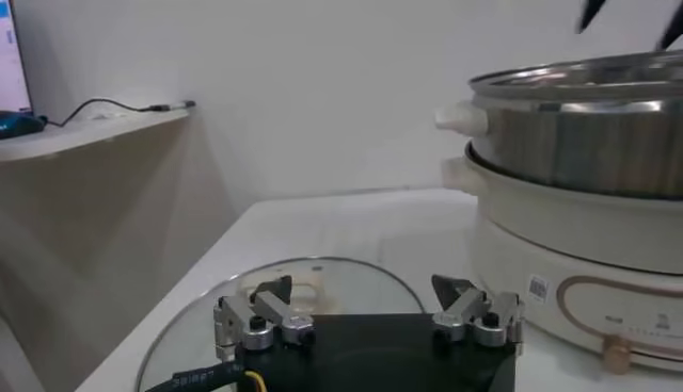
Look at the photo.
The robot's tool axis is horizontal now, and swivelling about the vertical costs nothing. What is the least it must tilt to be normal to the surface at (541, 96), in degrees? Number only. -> 1
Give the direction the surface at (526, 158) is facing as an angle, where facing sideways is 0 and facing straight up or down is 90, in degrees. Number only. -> 1
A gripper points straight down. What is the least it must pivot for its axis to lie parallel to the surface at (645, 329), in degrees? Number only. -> 2
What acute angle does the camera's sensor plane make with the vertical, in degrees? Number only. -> 21
